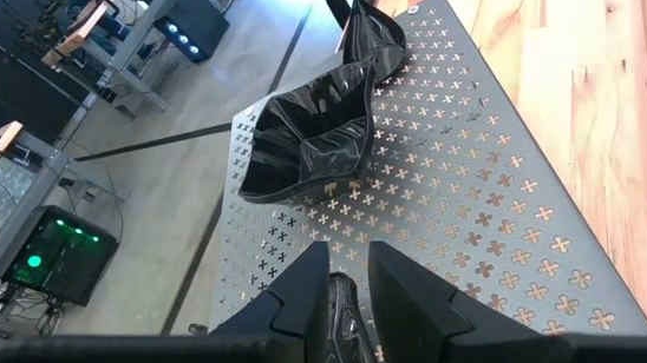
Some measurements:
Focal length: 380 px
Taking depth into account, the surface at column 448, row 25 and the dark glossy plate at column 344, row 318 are 0.7 ft apart.
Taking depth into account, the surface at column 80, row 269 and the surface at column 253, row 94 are 5.0 ft apart.
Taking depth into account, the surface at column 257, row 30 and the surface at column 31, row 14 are 5.8 ft apart.
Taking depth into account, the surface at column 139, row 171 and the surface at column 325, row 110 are 9.9 ft apart.
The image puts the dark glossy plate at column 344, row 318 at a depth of 0.6 ft.
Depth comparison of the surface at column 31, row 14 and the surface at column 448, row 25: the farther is the surface at column 31, row 14.
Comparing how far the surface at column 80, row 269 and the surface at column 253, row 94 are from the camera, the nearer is the surface at column 80, row 269.
